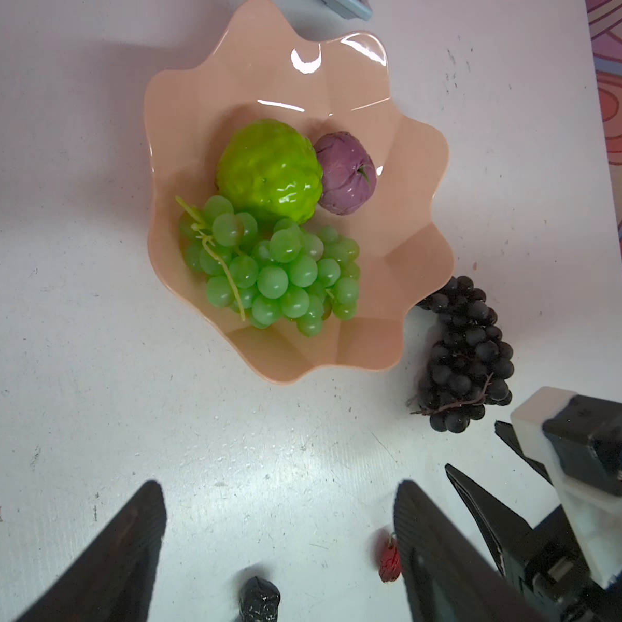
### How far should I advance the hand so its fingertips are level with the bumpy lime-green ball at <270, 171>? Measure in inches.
Roughly 6.8 in.

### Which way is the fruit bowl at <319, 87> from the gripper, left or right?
Right.

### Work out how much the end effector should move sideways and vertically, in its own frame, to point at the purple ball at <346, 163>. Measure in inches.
Right 2.2 in, up 2.4 in.

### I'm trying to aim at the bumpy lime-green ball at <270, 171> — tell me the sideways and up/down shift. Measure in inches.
Left 0.0 in, up 2.3 in.

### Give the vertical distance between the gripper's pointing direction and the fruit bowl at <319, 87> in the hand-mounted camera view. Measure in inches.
Up 4.3 in.

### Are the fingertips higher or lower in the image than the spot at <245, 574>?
Higher.

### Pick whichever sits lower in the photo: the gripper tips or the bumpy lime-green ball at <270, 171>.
The gripper tips.

